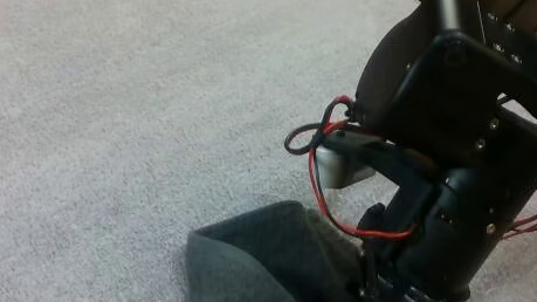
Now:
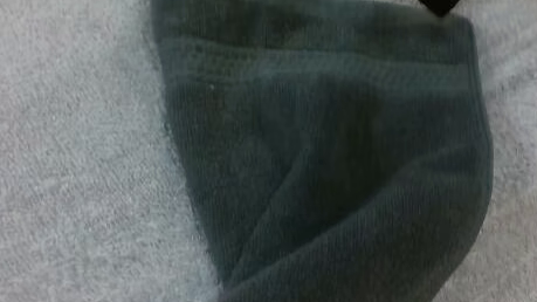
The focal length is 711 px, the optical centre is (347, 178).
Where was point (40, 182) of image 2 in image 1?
out of view
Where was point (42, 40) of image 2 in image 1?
out of view
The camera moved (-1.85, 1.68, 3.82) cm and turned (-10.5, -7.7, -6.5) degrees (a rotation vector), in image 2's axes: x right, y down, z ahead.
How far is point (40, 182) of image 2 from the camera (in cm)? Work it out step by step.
Match in image 1: out of view, so can't triangulate
Depth ≈ 33.5 cm
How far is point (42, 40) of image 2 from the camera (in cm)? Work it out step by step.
Match in image 1: out of view, so can't triangulate
Depth ≈ 36.7 cm
